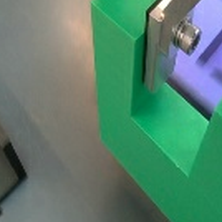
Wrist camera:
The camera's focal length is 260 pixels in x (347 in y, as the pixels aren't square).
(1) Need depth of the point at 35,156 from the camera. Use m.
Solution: Roughly 0.242 m
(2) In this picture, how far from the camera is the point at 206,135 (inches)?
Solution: Roughly 4.6 in
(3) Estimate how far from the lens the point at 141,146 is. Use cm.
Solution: Roughly 16.8 cm
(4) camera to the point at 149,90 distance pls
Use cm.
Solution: Roughly 14.8 cm
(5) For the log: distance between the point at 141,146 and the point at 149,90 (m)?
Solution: Roughly 0.033 m
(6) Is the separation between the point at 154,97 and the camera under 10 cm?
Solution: No
